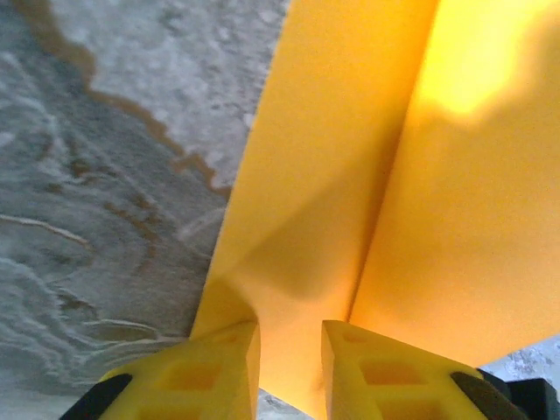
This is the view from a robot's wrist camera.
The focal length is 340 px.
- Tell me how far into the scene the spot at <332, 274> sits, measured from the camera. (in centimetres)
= 9.6
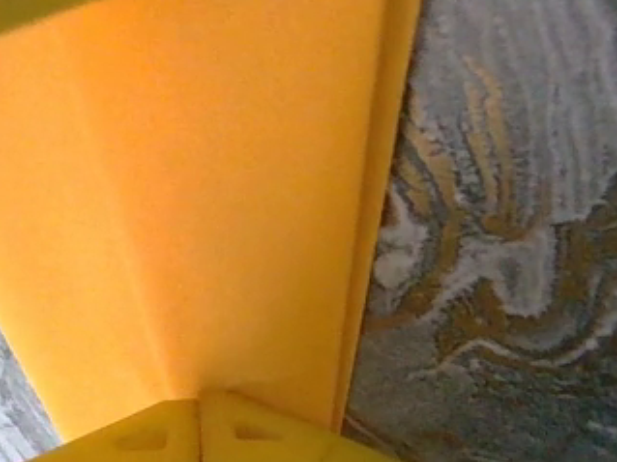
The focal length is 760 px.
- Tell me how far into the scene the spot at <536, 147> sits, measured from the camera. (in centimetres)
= 6.8
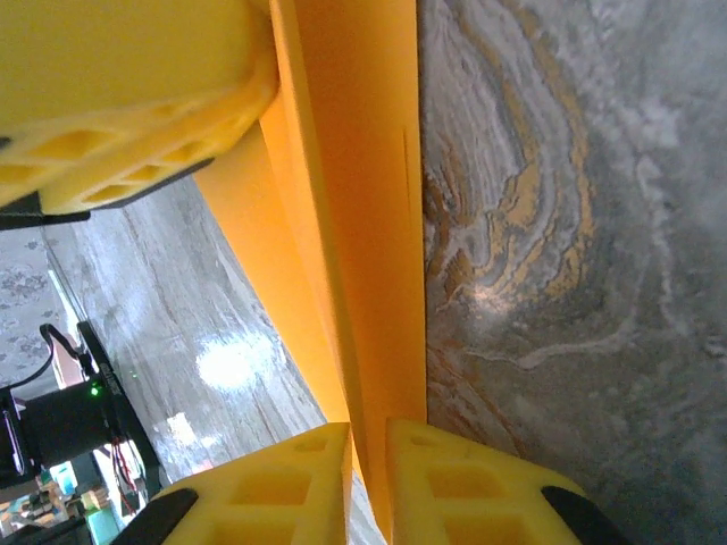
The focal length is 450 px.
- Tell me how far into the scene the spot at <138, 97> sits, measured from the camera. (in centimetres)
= 6.2
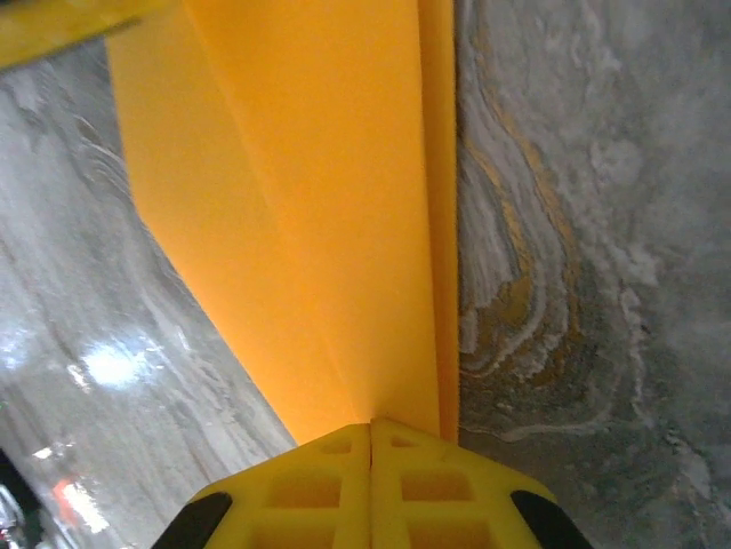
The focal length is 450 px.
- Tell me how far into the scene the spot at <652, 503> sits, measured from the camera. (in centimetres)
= 7.3
